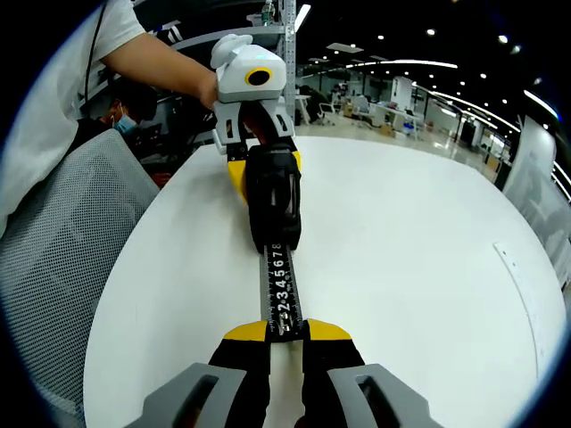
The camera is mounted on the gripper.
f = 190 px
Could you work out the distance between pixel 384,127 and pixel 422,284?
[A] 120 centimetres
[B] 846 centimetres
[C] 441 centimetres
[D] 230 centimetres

[C] 441 centimetres

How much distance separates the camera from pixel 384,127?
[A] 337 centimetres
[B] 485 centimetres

[A] 337 centimetres

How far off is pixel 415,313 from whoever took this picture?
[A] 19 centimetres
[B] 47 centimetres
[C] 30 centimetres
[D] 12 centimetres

[D] 12 centimetres

